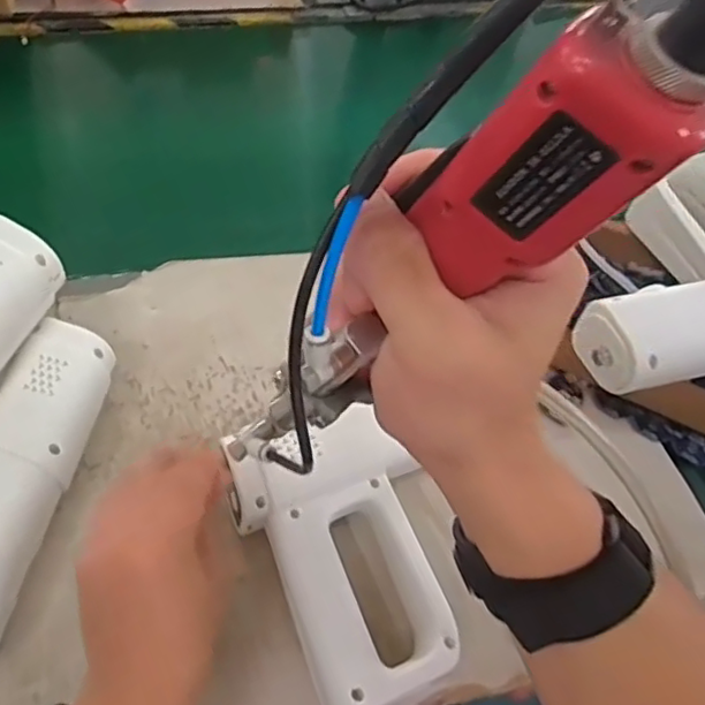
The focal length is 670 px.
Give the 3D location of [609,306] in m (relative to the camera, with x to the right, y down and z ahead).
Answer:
(0.167, -0.035, 0.499)

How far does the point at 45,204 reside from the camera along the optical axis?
2.689 ft

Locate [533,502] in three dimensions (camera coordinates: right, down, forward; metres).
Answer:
(0.059, 0.050, 0.255)

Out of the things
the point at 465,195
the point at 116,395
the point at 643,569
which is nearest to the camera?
the point at 465,195

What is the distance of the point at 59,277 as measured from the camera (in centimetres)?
44.2

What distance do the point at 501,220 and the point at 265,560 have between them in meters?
0.334

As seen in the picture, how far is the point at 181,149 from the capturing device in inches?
35.31

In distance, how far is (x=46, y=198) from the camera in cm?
82.1

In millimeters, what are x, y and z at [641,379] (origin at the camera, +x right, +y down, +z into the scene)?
(184, 14, 498)

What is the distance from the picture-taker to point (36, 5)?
76.5 cm

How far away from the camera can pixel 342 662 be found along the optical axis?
0.405 m

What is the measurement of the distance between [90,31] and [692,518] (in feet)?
2.624

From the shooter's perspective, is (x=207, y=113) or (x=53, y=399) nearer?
(x=53, y=399)

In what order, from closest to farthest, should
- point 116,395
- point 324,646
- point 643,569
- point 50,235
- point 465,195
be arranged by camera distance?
point 465,195
point 643,569
point 324,646
point 116,395
point 50,235

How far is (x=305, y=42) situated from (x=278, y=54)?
0.133ft

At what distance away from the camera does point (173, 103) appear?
0.876 metres

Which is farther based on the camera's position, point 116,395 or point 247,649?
point 116,395

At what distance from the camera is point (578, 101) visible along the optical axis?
0.513 feet

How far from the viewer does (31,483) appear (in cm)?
40.0

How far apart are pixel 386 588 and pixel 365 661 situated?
72 mm

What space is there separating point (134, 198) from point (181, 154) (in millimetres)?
91

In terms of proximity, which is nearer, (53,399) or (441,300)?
(441,300)

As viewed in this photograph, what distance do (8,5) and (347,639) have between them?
0.716 meters
